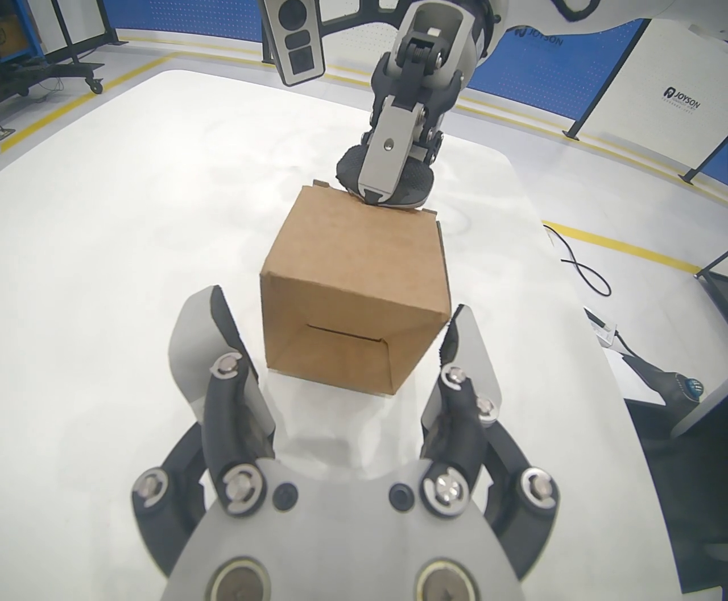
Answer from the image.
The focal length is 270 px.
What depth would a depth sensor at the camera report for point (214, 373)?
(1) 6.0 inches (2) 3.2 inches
2
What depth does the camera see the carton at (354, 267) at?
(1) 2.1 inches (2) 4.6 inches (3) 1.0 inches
2
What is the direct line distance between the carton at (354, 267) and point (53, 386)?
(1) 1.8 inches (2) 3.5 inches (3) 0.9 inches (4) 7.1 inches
4
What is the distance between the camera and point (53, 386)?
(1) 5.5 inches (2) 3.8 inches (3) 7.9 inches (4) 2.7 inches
1
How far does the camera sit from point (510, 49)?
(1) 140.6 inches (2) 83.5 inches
2
